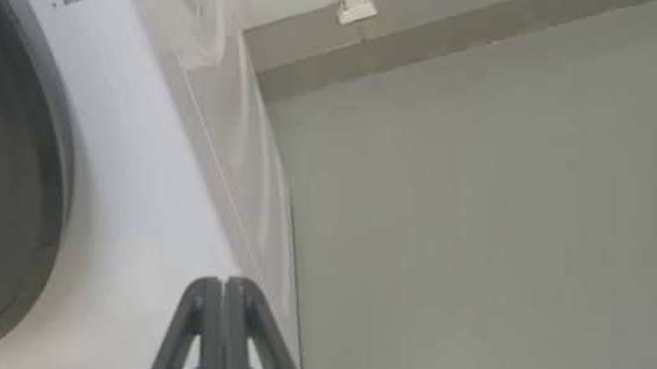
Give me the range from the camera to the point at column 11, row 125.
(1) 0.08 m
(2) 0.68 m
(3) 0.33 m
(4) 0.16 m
3
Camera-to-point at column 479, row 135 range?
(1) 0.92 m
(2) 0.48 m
1
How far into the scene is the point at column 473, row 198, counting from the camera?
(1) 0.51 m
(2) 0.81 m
2
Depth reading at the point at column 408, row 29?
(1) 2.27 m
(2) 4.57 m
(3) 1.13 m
3
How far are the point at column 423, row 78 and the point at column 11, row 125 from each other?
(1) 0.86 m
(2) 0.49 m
1
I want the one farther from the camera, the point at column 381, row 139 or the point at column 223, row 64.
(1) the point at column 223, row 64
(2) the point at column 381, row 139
2
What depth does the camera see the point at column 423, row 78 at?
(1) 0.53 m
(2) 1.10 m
2
